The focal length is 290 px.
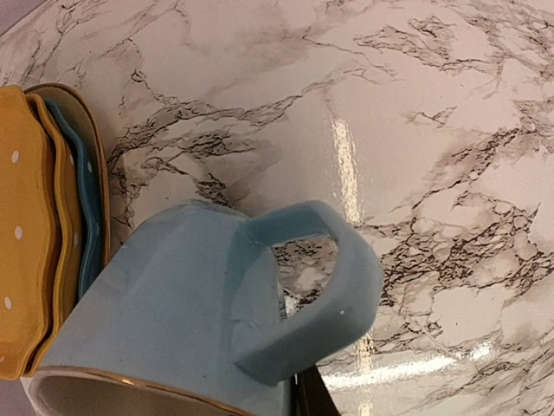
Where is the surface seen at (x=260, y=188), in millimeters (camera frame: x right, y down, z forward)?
(-13, -14, 166)

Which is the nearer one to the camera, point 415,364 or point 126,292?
point 126,292

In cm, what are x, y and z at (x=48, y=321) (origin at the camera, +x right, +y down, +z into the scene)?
(-11.7, 5.3, 10.7)

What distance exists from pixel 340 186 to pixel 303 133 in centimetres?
3.6

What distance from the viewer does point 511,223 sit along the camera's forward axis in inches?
5.85

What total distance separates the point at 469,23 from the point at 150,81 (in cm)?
22.5

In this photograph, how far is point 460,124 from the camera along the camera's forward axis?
0.150m

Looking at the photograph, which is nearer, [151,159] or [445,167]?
[445,167]

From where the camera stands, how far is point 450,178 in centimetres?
15.2

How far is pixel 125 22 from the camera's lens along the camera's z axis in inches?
6.76

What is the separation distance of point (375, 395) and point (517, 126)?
203 mm

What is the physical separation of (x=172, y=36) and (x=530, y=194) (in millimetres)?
265

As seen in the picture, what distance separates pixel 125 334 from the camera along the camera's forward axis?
5.5cm

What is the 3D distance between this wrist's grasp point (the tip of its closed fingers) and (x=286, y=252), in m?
0.079

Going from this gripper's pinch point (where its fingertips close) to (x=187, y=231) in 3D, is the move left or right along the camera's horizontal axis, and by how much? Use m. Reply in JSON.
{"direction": "left", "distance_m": 0.033}

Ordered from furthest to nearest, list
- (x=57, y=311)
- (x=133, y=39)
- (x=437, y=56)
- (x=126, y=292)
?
(x=133, y=39)
(x=437, y=56)
(x=57, y=311)
(x=126, y=292)

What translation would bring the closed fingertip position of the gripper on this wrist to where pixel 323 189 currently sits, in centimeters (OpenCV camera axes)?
(2.2, -6.7, 6.9)

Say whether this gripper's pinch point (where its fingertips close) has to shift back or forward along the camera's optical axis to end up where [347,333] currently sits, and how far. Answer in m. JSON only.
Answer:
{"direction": "back", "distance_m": 0.036}

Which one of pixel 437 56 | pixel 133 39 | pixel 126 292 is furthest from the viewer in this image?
pixel 133 39

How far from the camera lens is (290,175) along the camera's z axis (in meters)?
0.163

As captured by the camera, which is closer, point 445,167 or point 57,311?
point 57,311

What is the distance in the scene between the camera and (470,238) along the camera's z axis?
153mm

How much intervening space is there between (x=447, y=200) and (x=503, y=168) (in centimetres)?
4.8

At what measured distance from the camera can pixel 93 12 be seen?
0.175m

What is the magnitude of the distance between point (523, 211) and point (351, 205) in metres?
0.120

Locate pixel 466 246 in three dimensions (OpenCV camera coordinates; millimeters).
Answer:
(112, 20, 153)

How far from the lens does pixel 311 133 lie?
0.161 meters
